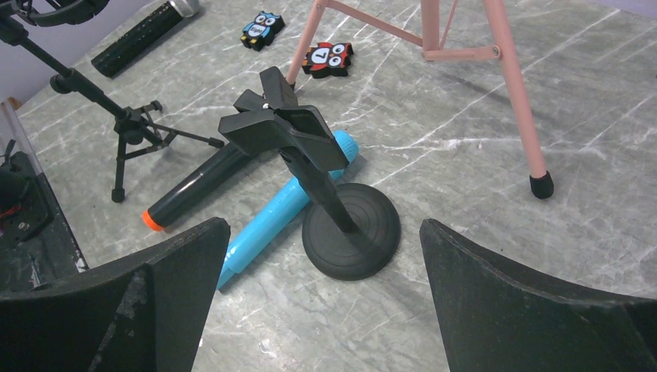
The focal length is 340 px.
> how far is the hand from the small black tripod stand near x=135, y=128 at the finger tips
40.6 centimetres
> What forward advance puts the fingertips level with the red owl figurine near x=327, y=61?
36.3 centimetres
